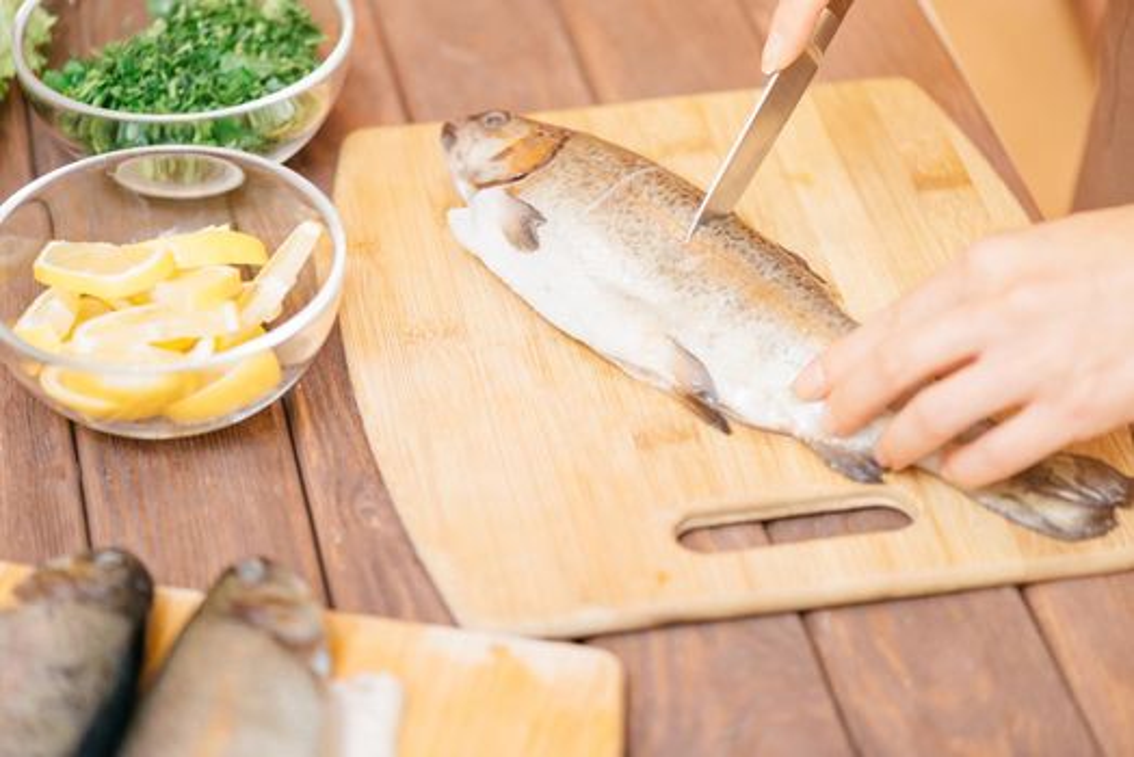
Q: What gripper opening do I need for the small fish on board at (x=695, y=299)?
A: Roughly 7 cm.
Q: Roughly how long would you say the cutting board handle hole at (x=786, y=526) is?
A: Roughly 8 cm.
Q: Report the longest visible dimension of the lemon wedge at (x=152, y=327).
A: Roughly 6 cm.
Q: How long is the small fish on board at (x=695, y=299) from one end to the other?
A: Roughly 28 cm.
